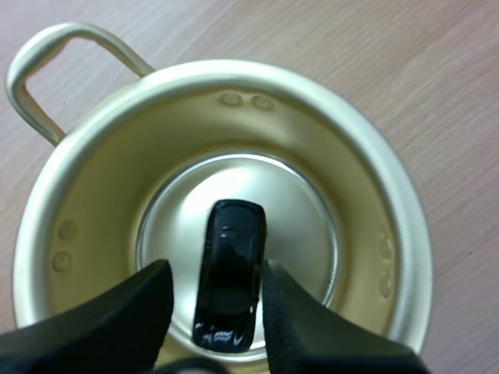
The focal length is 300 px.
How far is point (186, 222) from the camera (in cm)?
18.6
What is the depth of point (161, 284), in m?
0.103
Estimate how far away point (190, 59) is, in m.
0.212
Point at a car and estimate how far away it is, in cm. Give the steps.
Location: (230, 273)
Edge pixels: (221, 351), (240, 200)
Apparent size = sqrt((240 - 221)**2 + (351 - 200)**2) = 152 px
True size ~ 6.0 cm
Depth = focal length * true size / apparent size = 300 * 6.0 / 152 = 11.8 cm
